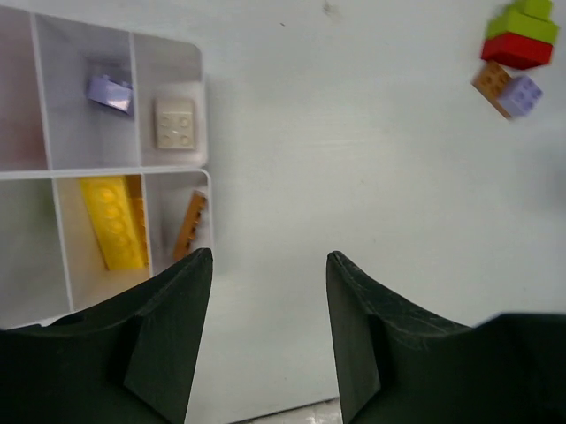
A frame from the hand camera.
To bring the yellow brick near x=104, y=193 to the middle of the view, should the image content be dragged right or left?
A. right
B. left
A.
If the picture were flipped upside down, would the lilac lego near x=522, y=93 be above the yellow brick near x=104, y=193?
A. yes
B. no
B.
When the orange-brown lego near x=492, y=79 is spotted after the yellow brick near x=104, y=193 during a straight side-to-side glance across the photo, toward which side, right or left, is the glance moving?
A. left
B. right
B.
After a pan to centre the orange-brown lego near x=492, y=79 that goes twice as far as needed, on which side of centre does the orange-brown lego near x=492, y=79 end up, right or left?
A. left
B. right
A.
Plotting raw top-origin pixel (x, y) centers on a standard y-up chart, which point sits nearer the chart's top, the lilac lego near x=522, y=93 or the yellow brick near x=104, y=193?
A. the yellow brick
B. the lilac lego
A.
